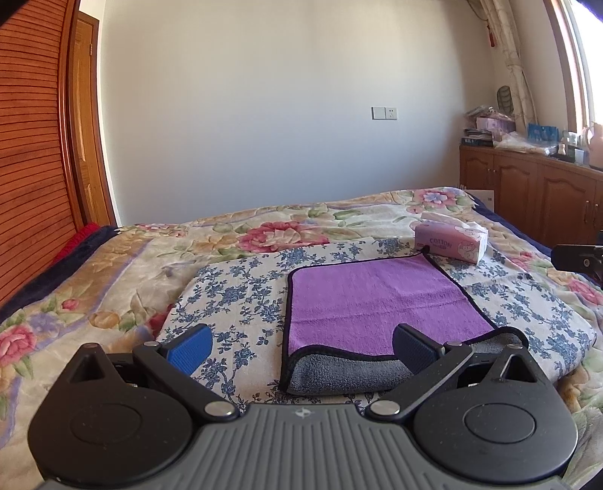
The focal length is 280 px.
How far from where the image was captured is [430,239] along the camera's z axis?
0.564 meters

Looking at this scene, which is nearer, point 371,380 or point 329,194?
point 371,380

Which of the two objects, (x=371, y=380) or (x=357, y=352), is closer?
(x=371, y=380)

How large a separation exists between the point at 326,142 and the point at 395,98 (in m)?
0.571

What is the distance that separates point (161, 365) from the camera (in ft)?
0.256

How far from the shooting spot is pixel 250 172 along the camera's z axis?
1.703 meters

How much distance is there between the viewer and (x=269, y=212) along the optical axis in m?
1.011

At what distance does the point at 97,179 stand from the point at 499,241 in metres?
2.151

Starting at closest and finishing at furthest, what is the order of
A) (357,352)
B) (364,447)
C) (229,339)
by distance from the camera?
(364,447), (357,352), (229,339)

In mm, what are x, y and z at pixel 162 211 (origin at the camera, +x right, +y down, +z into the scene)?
(-982, -344, 1747)

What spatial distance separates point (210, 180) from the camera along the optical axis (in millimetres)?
1698

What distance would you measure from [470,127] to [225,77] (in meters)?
1.704

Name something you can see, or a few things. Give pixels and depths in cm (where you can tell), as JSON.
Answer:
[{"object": "floral blanket", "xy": [113, 287], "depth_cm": 55.1}, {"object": "grey underside", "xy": [339, 373], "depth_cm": 26.7}, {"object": "slatted wardrobe", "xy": [30, 170]}, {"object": "purple towel", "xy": [381, 298], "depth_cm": 42.4}, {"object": "pink tissue box", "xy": [450, 241], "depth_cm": 52.9}, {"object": "blue-flowered cloth", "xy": [241, 298], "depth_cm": 47.9}]

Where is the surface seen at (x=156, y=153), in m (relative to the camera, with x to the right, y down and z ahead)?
(-0.984, -0.712, 1.582)

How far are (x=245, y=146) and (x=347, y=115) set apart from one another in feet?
2.210

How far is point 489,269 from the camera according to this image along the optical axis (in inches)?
18.84

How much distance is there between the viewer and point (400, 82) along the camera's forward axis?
150.7 centimetres

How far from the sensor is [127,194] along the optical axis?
1.667 meters
